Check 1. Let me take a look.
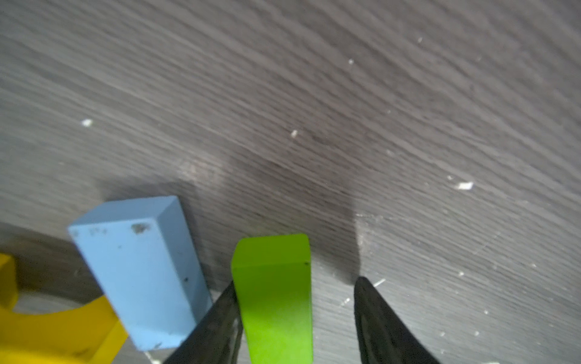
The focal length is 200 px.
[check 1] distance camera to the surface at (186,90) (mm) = 64
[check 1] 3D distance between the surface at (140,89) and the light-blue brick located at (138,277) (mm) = 59
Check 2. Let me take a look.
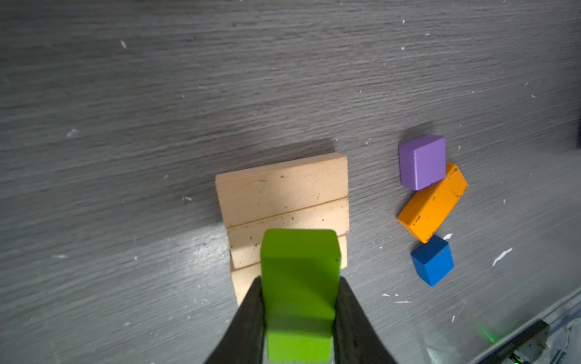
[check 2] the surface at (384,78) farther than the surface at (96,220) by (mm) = 34
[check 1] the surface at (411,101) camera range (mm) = 70
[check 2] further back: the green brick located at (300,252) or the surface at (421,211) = surface at (421,211)
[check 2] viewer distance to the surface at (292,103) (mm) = 117
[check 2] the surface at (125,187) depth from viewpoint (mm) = 100
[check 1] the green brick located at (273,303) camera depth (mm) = 79
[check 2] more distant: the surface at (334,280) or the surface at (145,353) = surface at (145,353)
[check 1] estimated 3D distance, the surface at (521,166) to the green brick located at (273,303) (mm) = 111
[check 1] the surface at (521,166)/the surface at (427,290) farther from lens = surface at (427,290)
